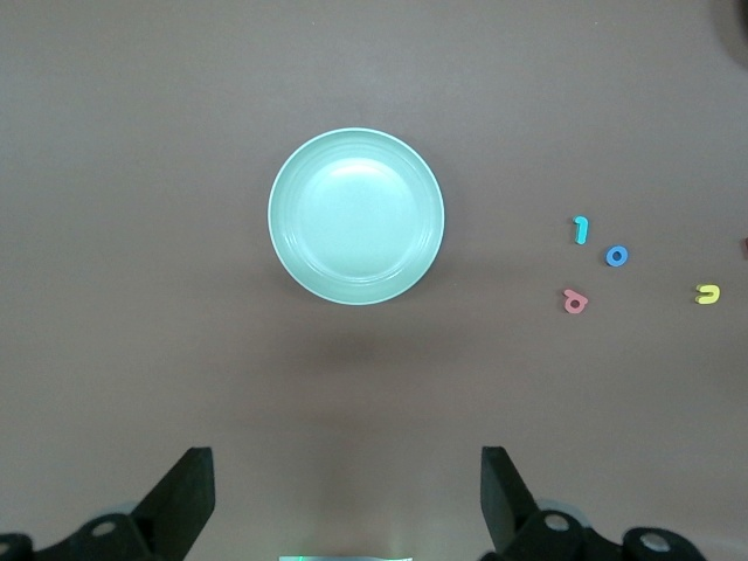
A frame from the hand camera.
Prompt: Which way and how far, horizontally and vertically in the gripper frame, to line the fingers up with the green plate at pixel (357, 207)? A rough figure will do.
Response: Left 1 cm, then up 12 cm.

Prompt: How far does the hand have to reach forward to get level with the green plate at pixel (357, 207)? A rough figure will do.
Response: 37 cm.

